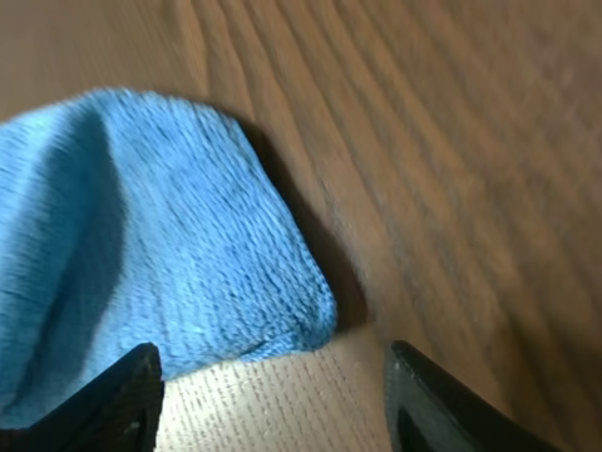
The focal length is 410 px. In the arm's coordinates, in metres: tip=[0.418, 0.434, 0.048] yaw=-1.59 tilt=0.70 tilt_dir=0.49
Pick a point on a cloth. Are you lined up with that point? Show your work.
Cloth: pixel (85, 234)
Going straight down, the gripper lands at: (323, 348)
Gap right in the image ≈ -0.112 m
Gap up in the image ≈ 0.045 m
Image right, in the arm's axes = (cos(yaw), sin(yaw)) = (cos(-1.59), sin(-1.59)) = (-0.019, -1.000)
Image up, in the arm's axes = (-sin(yaw), cos(yaw)) = (1.000, -0.019)
Move = gap right × image right + gap up × image up = -0.112 × (-0.019, -1.000) + 0.045 × (1.000, -0.019) = (0.047, 0.111) m
Target = tip + move = (0.418, 0.434) + (0.047, 0.111) = (0.465, 0.545) m
Distance to move = √(0.047² + 0.111²) = 0.121 m
Lined up (within 0.02 m)? 0.121 ≥ 0.02, so no
